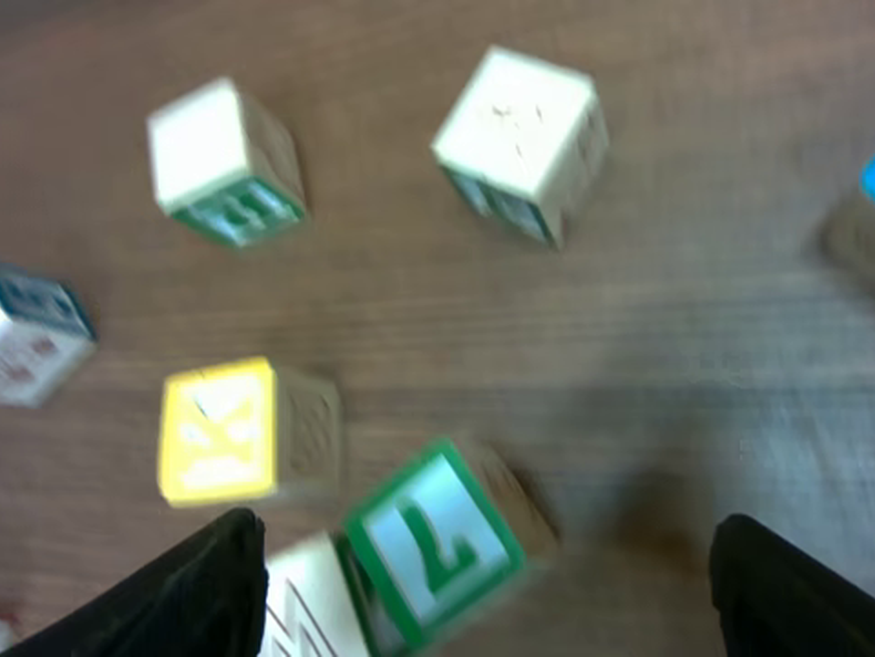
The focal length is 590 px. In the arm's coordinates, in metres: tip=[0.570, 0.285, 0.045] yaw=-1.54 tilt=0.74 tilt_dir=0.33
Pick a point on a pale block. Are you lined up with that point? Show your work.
Pale block: pixel (8, 327)
Going straight down, the gripper lands at: (533, 534)
Offset right in the image ≈ -0.155 m
Offset up in the image ≈ 0.052 m
Image right, in the arm's axes = (cos(yaw), sin(yaw)) = (cos(-1.54), sin(-1.54)) = (0.031, -1.000)
Image up, in the arm's axes = (-sin(yaw), cos(yaw)) = (1.000, 0.031)
Move = offset right × image right + offset up × image up = -0.155 × (0.031, -1.000) + 0.052 × (1.000, 0.031) = (0.047, 0.157) m
New position = tip + move = (0.570, 0.285) + (0.047, 0.157) = (0.617, 0.442) m
Length of the move = √(0.047² + 0.157²) = 0.164 m
Lined up (within 0.02 m)? 0.164 ≥ 0.02, so no
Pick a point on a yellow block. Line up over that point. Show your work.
Yellow block: pixel (250, 437)
Going straight down, the gripper lands at: (533, 534)
Offset right in the image ≈ -0.064 m
Offset up in the image ≈ 0.019 m
Image right, in the arm's axes = (cos(yaw), sin(yaw)) = (cos(-1.54), sin(-1.54)) = (0.031, -1.000)
Image up, in the arm's axes = (-sin(yaw), cos(yaw)) = (1.000, 0.031)
Move = offset right × image right + offset up × image up = -0.064 × (0.031, -1.000) + 0.019 × (1.000, 0.031) = (0.017, 0.065) m
New position = tip + move = (0.570, 0.285) + (0.017, 0.065) = (0.587, 0.350) m
Length of the move = √(0.017² + 0.065²) = 0.067 m
Already lined up (within 0.02 m)? 0.067 ≥ 0.02, so no
